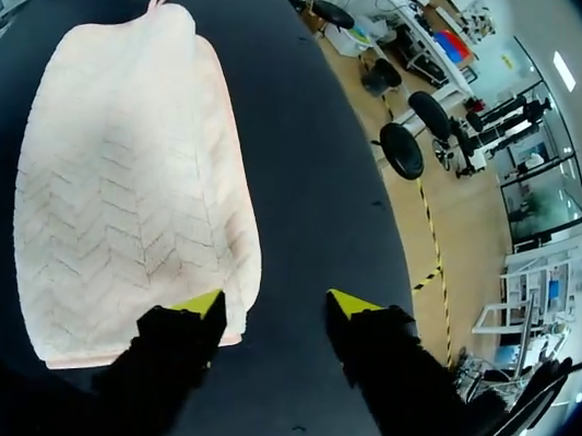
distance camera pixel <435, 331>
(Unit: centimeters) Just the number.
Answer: 130.3
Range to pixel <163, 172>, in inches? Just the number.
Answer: 6.1
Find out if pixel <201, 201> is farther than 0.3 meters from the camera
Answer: No.
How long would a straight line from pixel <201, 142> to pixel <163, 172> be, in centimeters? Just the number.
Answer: 4.6
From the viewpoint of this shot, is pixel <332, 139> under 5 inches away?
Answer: No.
